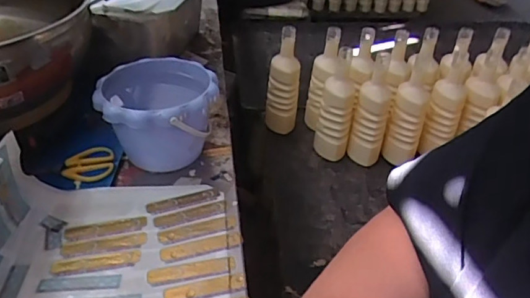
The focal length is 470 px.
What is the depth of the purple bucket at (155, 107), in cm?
64.2
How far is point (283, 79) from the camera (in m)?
1.12
